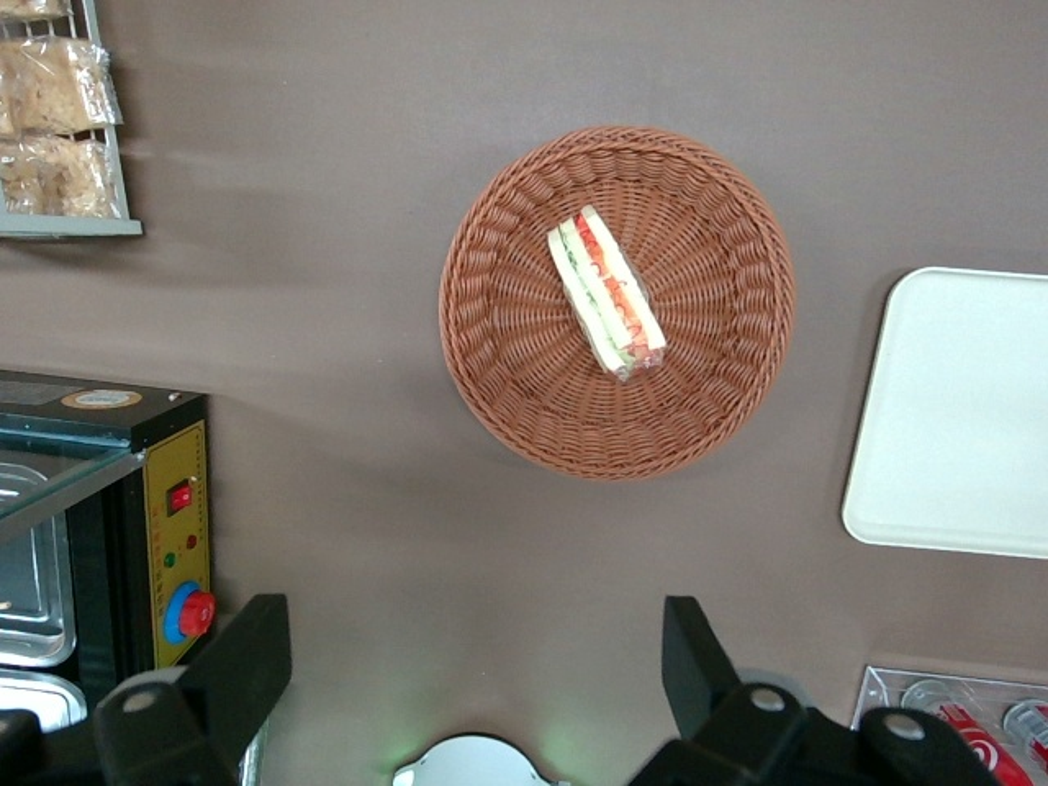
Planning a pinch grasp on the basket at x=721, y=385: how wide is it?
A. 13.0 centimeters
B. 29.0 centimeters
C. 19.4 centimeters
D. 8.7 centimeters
B. 29.0 centimeters
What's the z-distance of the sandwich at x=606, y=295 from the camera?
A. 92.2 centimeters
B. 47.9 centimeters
B. 47.9 centimeters
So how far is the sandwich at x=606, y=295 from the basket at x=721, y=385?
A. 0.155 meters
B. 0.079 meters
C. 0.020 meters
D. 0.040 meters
A. 0.155 meters
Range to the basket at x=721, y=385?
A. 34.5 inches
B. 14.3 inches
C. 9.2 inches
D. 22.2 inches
D. 22.2 inches
